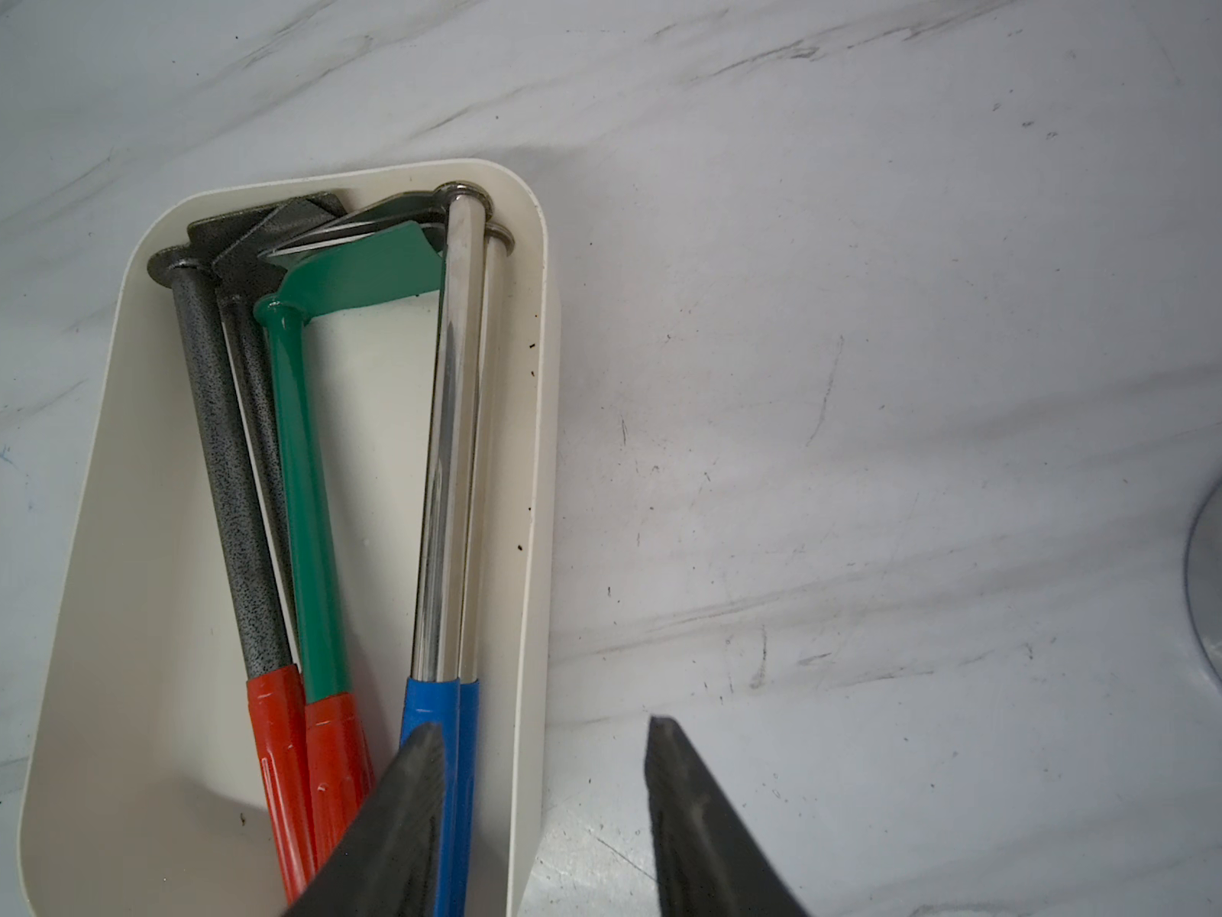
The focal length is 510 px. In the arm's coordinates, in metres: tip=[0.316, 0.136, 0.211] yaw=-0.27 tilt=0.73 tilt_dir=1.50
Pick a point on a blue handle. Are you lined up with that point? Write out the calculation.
Blue handle: pixel (433, 698)
Spot straight below the gripper: (609, 652)
Offset right in the image ≈ -0.079 m
Offset up in the image ≈ -0.016 m
Image right, in the arm's axes = (cos(yaw), sin(yaw)) = (cos(-0.27), sin(-0.27)) = (0.964, -0.267)
Image up, in the arm's axes = (-sin(yaw), cos(yaw)) = (0.267, 0.964)
Move = offset right * image right + offset up * image up = -0.079 * (0.964, -0.267) + (-0.016) * (0.267, 0.964) = (-0.080, 0.006) m
Goal = tip + move = (0.316, 0.136) + (-0.080, 0.006) = (0.236, 0.142) m
Distance to move = sqrt((-0.080)^2 + 0.006^2) = 0.080 m
Lined up (within 0.02 m)? 0.080 >= 0.02, so no
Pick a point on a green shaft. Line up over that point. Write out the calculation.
Green shaft: pixel (311, 539)
Spot straight below the gripper: (609, 652)
Offset right in the image ≈ -0.163 m
Offset up in the image ≈ 0.056 m
Image right, in the arm's axes = (cos(yaw), sin(yaw)) = (cos(-0.27), sin(-0.27)) = (0.964, -0.267)
Image up, in the arm's axes = (-sin(yaw), cos(yaw)) = (0.267, 0.964)
Move = offset right * image right + offset up * image up = -0.163 * (0.964, -0.267) + 0.056 * (0.267, 0.964) = (-0.142, 0.098) m
Goal = tip + move = (0.316, 0.136) + (-0.142, 0.098) = (0.174, 0.234) m
Distance to move = sqrt((-0.142)^2 + 0.098^2) = 0.173 m
Lined up before moving (within 0.02 m)? 0.173 >= 0.02, so no
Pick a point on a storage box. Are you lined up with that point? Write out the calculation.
Storage box: pixel (143, 835)
Spot straight below the gripper: (609, 652)
Offset right in the image ≈ -0.266 m
Offset up in the image ≈ -0.097 m
Image right, in the arm's axes = (cos(yaw), sin(yaw)) = (cos(-0.27), sin(-0.27)) = (0.964, -0.267)
Image up, in the arm's axes = (-sin(yaw), cos(yaw)) = (0.267, 0.964)
Move = offset right * image right + offset up * image up = -0.266 * (0.964, -0.267) + (-0.097) * (0.267, 0.964) = (-0.282, -0.022) m
Goal = tip + move = (0.316, 0.136) + (-0.282, -0.022) = (0.034, 0.114) m
Distance to move = sqrt((-0.282)^2 + (-0.022)^2) = 0.283 m
Lined up (within 0.02 m)? 0.283 >= 0.02, so no
